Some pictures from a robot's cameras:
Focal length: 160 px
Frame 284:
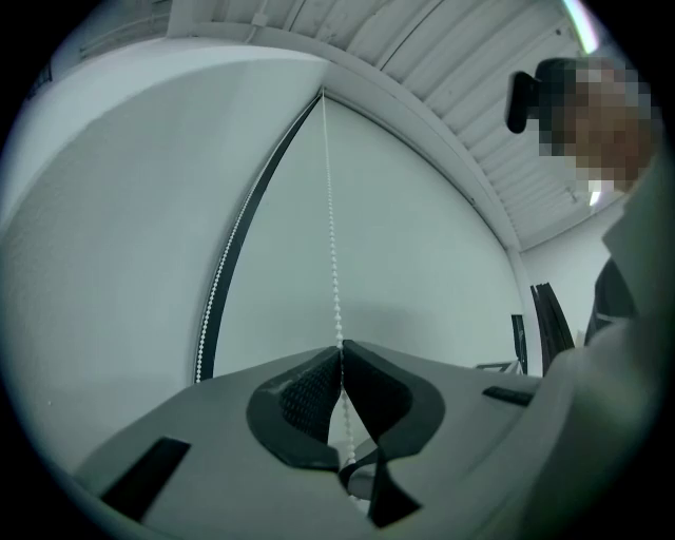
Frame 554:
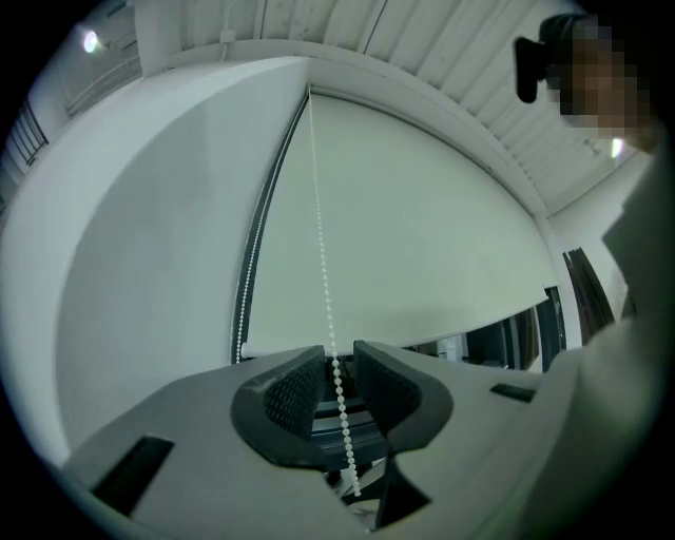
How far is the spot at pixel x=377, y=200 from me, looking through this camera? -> Around 350 millimetres.
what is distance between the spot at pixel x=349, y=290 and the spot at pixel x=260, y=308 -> Around 138 millimetres.
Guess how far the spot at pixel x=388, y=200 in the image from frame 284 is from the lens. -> Around 432 millimetres.
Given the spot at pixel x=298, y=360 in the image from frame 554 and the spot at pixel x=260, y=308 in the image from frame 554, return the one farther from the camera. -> The spot at pixel x=260, y=308 in the image from frame 554.
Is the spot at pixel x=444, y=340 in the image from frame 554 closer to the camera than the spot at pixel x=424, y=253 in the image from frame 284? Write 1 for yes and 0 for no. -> 1
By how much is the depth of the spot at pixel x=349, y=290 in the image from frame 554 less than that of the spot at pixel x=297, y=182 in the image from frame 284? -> 48 millimetres.
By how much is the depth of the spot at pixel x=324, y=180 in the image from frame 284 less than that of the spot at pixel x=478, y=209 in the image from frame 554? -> 194 millimetres.
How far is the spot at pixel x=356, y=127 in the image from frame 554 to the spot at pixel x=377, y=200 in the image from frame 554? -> Around 435 millimetres.
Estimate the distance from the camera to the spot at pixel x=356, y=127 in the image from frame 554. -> Around 510 millimetres.
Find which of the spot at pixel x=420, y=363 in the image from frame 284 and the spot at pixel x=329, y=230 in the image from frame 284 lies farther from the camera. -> The spot at pixel x=329, y=230 in the image from frame 284.
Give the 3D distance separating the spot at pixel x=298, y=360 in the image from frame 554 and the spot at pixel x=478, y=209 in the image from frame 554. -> Around 838 millimetres.
